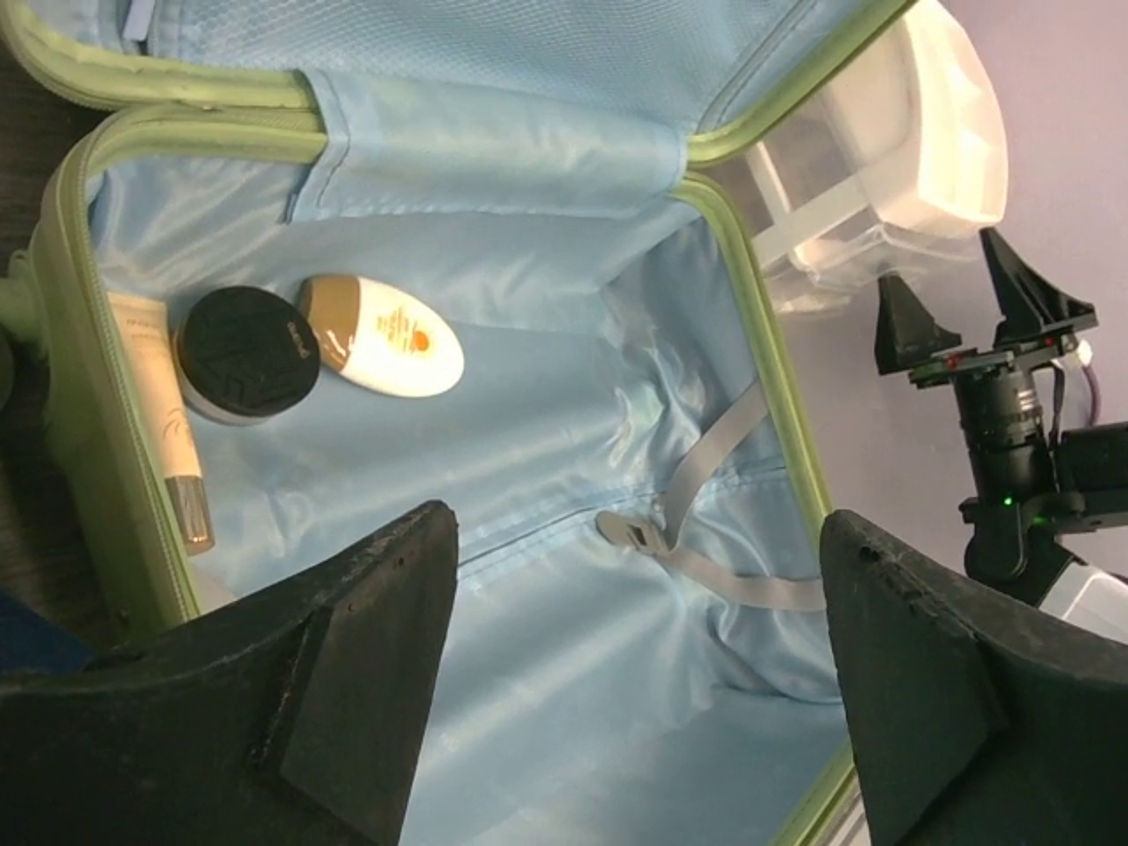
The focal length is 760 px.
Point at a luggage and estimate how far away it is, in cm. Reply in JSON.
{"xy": [448, 148], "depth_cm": 35.0}
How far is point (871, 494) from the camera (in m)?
0.778
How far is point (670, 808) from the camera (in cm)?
49.5
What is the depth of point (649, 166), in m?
0.458
